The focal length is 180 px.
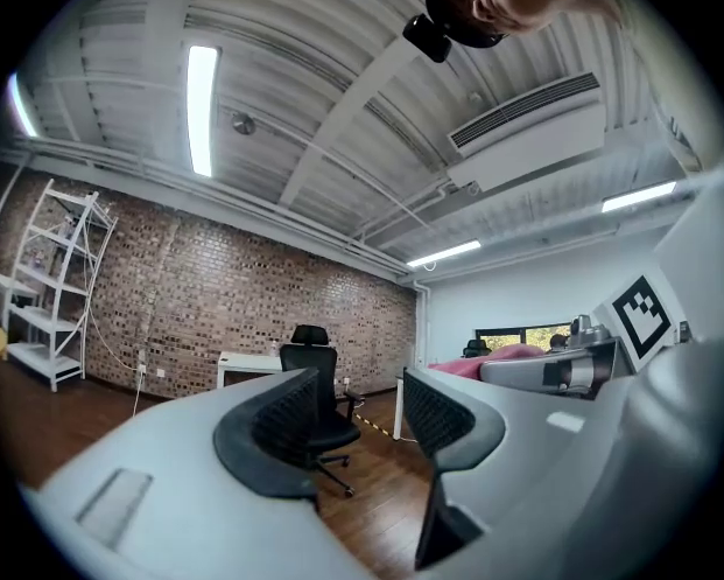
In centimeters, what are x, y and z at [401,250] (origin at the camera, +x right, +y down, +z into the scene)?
(83.2, -83.1, 358.2)

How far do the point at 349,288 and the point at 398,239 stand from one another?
1.17 meters

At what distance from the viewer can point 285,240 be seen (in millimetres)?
2402

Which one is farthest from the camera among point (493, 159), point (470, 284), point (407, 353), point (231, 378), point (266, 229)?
point (407, 353)

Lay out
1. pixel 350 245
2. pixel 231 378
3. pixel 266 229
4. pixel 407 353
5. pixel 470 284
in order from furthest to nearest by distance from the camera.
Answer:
pixel 407 353 → pixel 470 284 → pixel 350 245 → pixel 266 229 → pixel 231 378

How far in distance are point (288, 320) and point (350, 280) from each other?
4.193ft

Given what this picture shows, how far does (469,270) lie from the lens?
9.212 feet

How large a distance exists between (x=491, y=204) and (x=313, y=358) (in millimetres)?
2912

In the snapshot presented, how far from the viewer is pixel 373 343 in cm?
321.4

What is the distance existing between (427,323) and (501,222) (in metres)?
2.44

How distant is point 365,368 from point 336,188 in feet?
9.50

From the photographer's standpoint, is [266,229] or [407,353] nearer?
[266,229]

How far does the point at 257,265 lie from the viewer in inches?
83.93

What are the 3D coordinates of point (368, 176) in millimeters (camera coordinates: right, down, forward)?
(85, -1339, 1860)

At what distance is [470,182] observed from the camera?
1403mm

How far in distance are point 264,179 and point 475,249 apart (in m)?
3.58

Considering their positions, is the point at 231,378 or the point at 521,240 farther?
the point at 521,240

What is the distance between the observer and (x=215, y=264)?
5.841 feet

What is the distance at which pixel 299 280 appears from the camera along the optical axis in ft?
8.19

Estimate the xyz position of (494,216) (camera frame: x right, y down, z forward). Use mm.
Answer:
(2024, -1108, 2184)

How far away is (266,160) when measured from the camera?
159.9cm

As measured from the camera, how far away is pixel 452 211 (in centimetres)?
192.6
